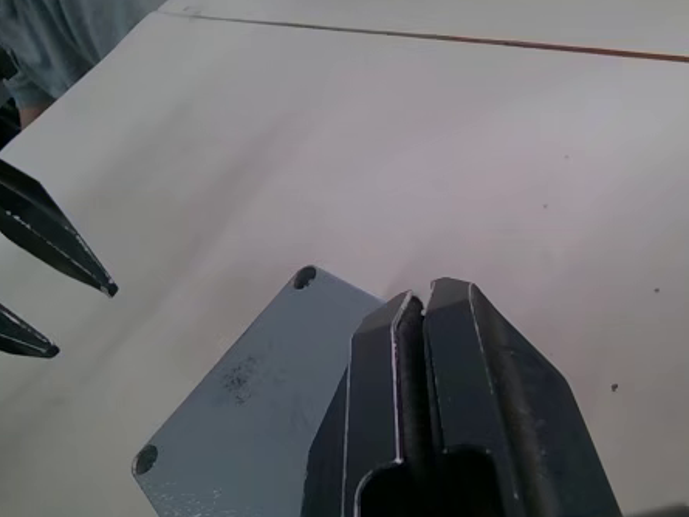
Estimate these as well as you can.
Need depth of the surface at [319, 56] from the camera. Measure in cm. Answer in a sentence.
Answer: From the viewpoint of this photo, the surface at [319, 56] is 35 centimetres away.
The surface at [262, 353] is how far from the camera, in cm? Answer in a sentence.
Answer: From the look of it, the surface at [262, 353] is 14 centimetres from the camera.
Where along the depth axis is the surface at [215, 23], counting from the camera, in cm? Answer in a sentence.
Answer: The distance from the camera to the surface at [215, 23] is 48 centimetres.
